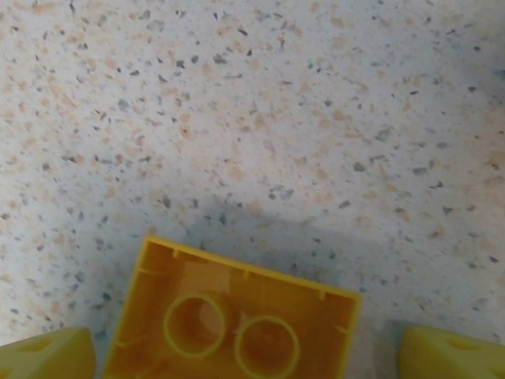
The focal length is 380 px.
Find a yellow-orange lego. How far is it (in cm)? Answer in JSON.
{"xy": [241, 344], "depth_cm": 7.9}
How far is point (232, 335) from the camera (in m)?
0.09
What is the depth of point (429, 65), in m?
0.11
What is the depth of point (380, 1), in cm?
11.5
